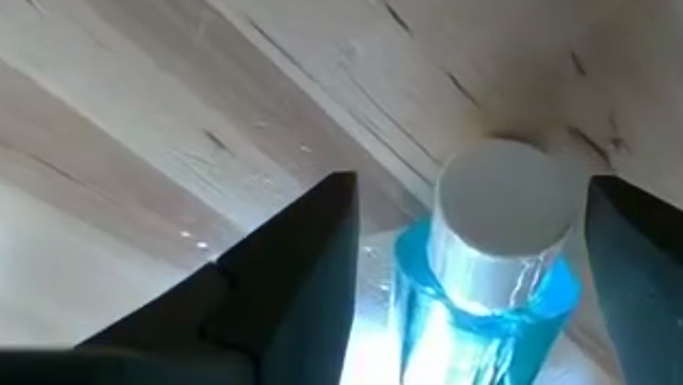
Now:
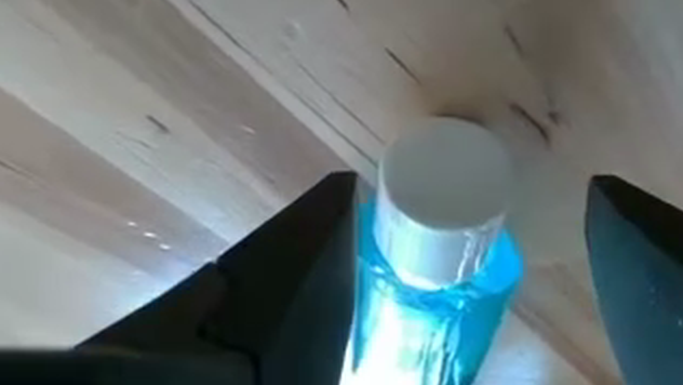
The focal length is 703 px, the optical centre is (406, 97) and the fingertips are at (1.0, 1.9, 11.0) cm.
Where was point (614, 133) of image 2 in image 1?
[680, 160]
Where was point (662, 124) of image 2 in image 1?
out of view
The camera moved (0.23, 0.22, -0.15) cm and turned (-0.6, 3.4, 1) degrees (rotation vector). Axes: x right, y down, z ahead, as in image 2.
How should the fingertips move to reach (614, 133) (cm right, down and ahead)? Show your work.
In image 1: (680, 160)
Lens distortion: small
Without the rotation = (680, 160) rotated by (0.6, -3.4, -1) degrees = (634, 147)
Shift in x = 634 − 614 = 20 px
Pixels from centre = 634 − 406 = 228 px
Depth = (focal length × move right − pixels from centre × move ahead) / shift = (703 × 0.23 − 228 × (-0.15)) / 20 = (161.69 − (-34.2)) / 20 = 195.89 / 20 = 9.8 cm
Right of the camera = (x − centre x) × depth / focal length = (614 − 406) × 9.8 / 703 = 2.9 cm
Down from the camera = (y − centre y) × depth / focal length = (133 − 97) × 9.8 / 703 = 0.5 cm
From the fingertips = (right, down, depth) − fingertips = (2.9, 0.5, 9.8) − (1.0, 1.9, 11.0) = (1.9, -1.4, -1.2) cm
Between the fingers? maybe
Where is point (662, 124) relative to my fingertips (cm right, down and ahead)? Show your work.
In image 1: out of view, so can't triangulate
Estimated depth ≈ 9.8 cm
Right of the camera = (x − centre x) × depth / focal length = (662 − 406) × 9.8 / 703 = 3.6 cm
Down from the camera = (y − centre y) × depth / focal length = (124 − 97) × 9.8 / 703 = 0.4 cm
From the fingertips = (right, down, depth) − fingertips = (3.6, 0.4, 9.8) − (1.0, 1.9, 11.0) = (2.6, -1.5, -1.2) cm
Between the fingers? no
